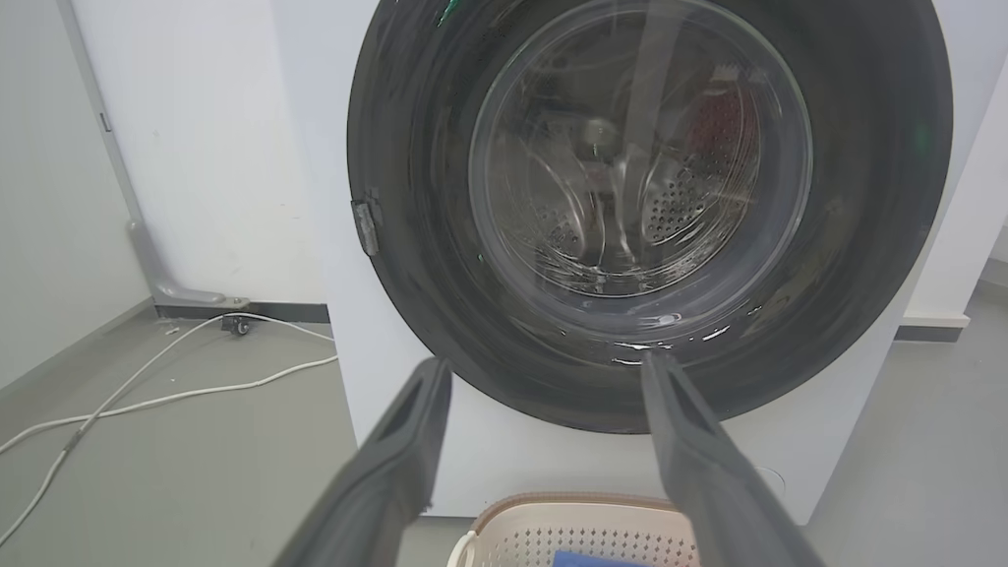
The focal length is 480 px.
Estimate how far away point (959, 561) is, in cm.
66.3
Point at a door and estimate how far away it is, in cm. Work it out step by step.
Location: (876, 192)
Endpoints: (353, 214), (934, 214)
Size in pixels = 934 − 353 = 581 px
True size ≈ 48.3 cm
Depth = focal length × true size ÷ size in pixels = 480 × 48.3 ÷ 581 = 39.9 cm
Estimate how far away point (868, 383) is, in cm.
54.2
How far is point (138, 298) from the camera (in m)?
1.051
